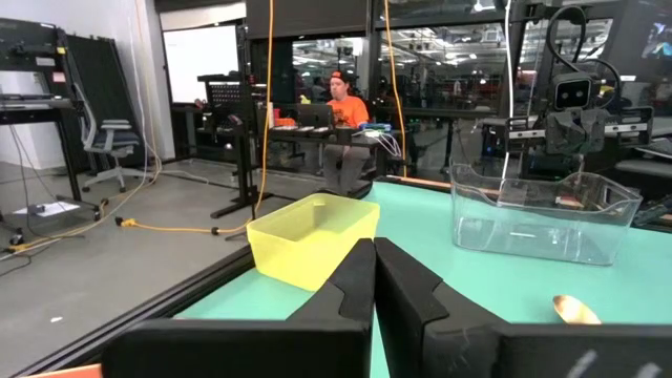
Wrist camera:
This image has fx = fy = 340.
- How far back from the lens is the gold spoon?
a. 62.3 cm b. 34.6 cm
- b
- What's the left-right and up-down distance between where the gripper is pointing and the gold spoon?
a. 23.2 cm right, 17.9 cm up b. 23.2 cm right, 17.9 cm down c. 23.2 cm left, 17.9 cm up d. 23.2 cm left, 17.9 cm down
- b
